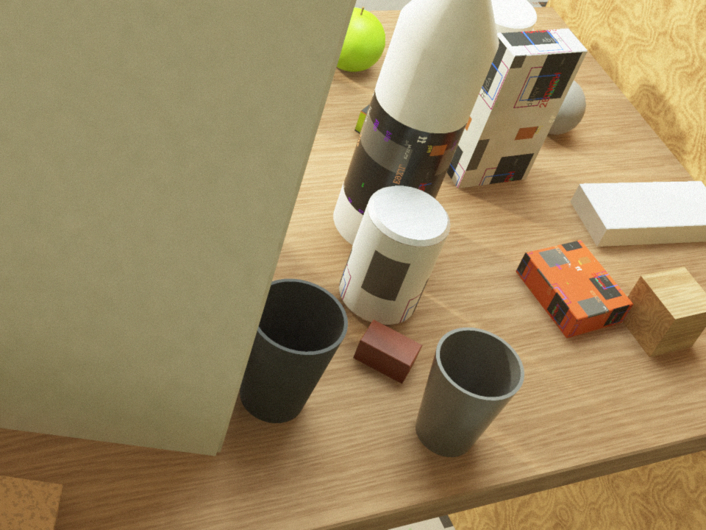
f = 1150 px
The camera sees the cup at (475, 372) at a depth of 957 millimeters.
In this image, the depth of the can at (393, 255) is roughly 974 millimeters.
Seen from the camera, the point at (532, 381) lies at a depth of 1039 millimeters.
